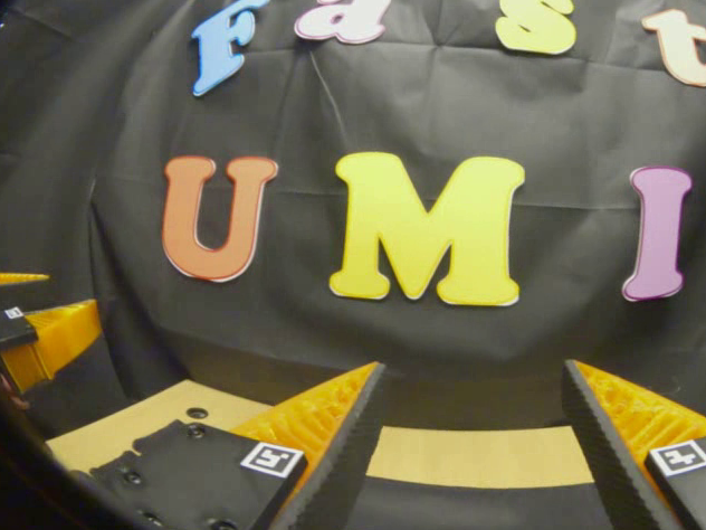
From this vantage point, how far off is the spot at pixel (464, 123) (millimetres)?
approximately 652 millimetres
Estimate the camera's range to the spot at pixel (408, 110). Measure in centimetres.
approximately 68.0 centimetres
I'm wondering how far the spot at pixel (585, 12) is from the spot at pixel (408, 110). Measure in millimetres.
approximately 610 millimetres
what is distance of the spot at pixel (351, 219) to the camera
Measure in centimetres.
approximately 70.1 centimetres
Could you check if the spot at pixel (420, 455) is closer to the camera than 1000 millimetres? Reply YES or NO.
YES
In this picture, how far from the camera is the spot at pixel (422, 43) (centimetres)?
approximately 68.7 centimetres
